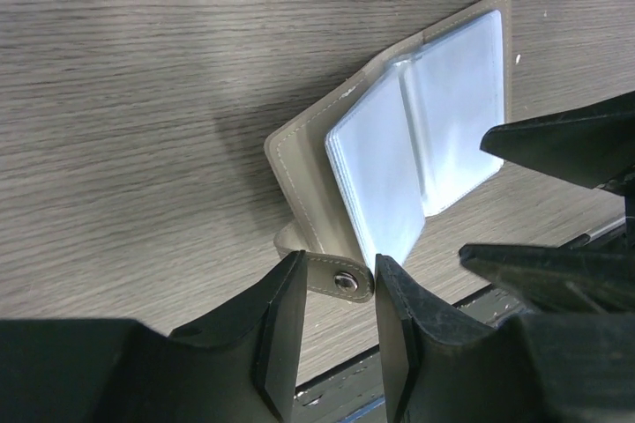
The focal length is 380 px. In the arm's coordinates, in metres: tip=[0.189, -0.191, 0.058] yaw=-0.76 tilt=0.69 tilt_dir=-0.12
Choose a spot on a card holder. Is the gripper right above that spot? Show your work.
Card holder: at (321, 231)
Spot straight below the gripper: (337, 259)
Offset right in the picture ~ 0.004 m
Offset up in the picture ~ 0.003 m
Picture right, in the arm's axes = (cos(yaw), sin(yaw)) = (cos(-0.76), sin(-0.76)) = (0.725, -0.689)
Picture up, in the arm's axes = (-sin(yaw), cos(yaw)) = (0.689, 0.725)
Move = offset right * picture right + offset up * picture up = 0.004 * (0.725, -0.689) + 0.003 * (0.689, 0.725) = (0.005, -0.001) m
Goal = tip + move = (0.189, -0.191) + (0.005, -0.001) = (0.194, -0.192) m
Length of the move = sqrt(0.005**2 + (-0.001)**2) = 0.005 m
Lined up (within 0.02 m)? 0.005 < 0.02, so yes
